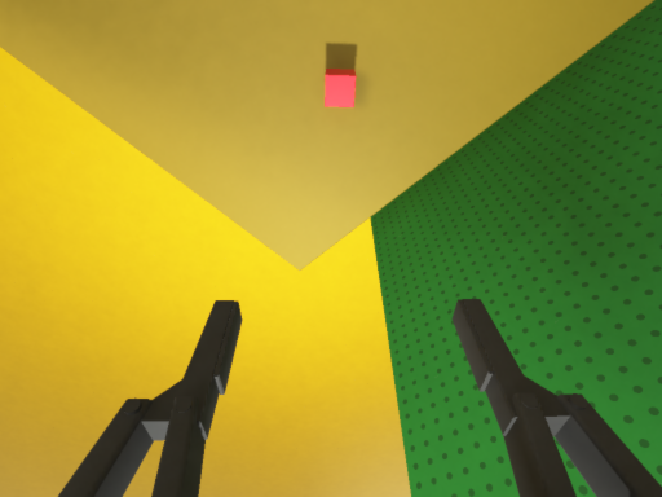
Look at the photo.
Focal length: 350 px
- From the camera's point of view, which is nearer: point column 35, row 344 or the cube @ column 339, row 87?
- The cube @ column 339, row 87 is the nearer one.
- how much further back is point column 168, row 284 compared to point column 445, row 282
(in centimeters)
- I'd say 87.5 centimetres.
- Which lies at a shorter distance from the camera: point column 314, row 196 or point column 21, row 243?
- Should be point column 314, row 196.
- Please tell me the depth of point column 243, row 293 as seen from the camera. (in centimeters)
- Maybe 152.7 centimetres.
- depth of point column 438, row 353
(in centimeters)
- 54.5 centimetres or so.
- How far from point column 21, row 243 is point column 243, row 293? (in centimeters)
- Approximately 86.5 centimetres.
